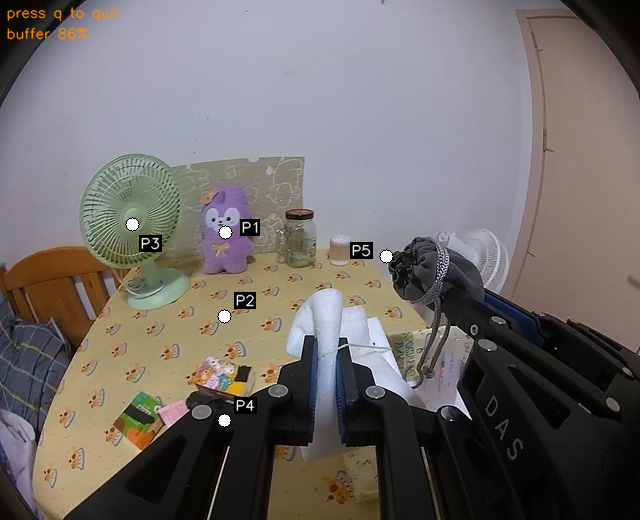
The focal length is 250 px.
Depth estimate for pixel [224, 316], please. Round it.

I'd estimate 44cm.

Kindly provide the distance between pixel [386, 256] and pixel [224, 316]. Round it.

Looks like 58cm.

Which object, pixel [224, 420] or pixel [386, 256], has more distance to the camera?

pixel [386, 256]

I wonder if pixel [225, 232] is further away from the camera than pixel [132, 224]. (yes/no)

Yes

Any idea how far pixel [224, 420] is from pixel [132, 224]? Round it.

About 42cm, straight-line.

